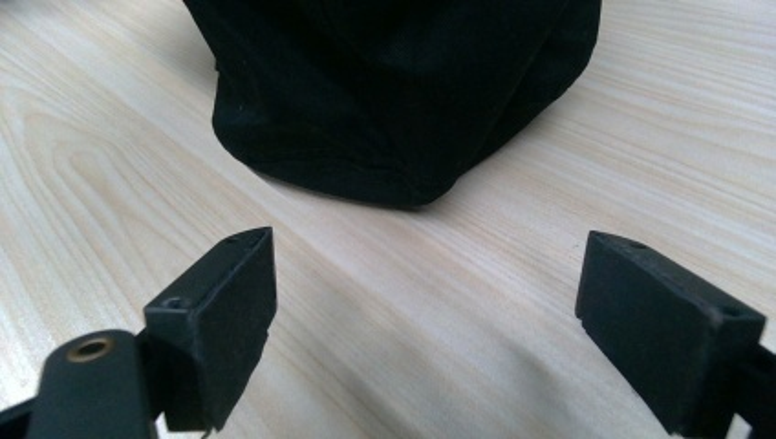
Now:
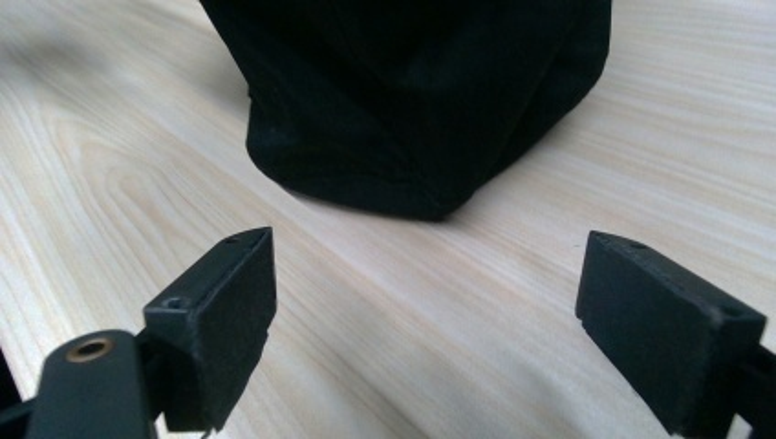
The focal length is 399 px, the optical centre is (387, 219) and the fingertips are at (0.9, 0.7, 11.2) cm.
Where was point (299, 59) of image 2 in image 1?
[268, 29]
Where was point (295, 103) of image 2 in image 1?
[264, 78]
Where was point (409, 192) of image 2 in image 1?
[386, 179]
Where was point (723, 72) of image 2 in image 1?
[705, 67]
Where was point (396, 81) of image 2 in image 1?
[377, 58]
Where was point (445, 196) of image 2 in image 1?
[426, 184]
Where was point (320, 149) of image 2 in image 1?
[293, 130]
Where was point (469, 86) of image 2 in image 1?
[453, 69]
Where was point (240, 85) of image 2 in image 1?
[206, 56]
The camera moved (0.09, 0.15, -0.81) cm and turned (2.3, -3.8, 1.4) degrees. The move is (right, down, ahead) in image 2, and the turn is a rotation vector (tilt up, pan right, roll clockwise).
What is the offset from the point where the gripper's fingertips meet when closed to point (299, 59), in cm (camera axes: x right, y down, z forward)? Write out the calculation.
Match in image 1: (268, 29)
Lens distortion: small
Corrected for the turn = (268, 29) rotated by (-2.3, 3.8, -1.4) degrees = (294, 54)
Disparity in x = 294 − 299 = -5 px, too small to triangulate
Estimated depth ≈ 13.3 cm
Right of the camera = (x − centre x) × depth / focal length = (299 − 387) × 13.3 / 399 = -2.9 cm
Down from the camera = (y − centre y) × depth / focal length = (59 − 219) × 13.3 / 399 = -5.3 cm
Offset = (right, down, depth) − fingertips = (-2.9, -5.3, 13.3) − (0.9, 0.7, 11.2) = (-3.8, -6.0, 2.1) cm
Between the fingers? no
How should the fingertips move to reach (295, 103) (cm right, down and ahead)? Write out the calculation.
Match in image 1: (264, 78)
Lens distortion: small
Corrected for the turn = (264, 78) rotated by (-2.3, 3.8, -1.4) degrees = (291, 101)
Disparity in x = 291 − 295 = -4 px, too small to triangulate
Estimated depth ≈ 14.1 cm
Right of the camera = (x − centre x) × depth / focal length = (295 − 387) × 14.1 / 399 = -3.3 cm
Down from the camera = (y − centre y) × depth / focal length = (103 − 219) × 14.1 / 399 = -4.1 cm
Offset = (right, down, depth) − fingertips = (-3.3, -4.1, 14.1) − (0.9, 0.7, 11.2) = (-4.2, -4.8, 2.9) cm
Between the fingers? no
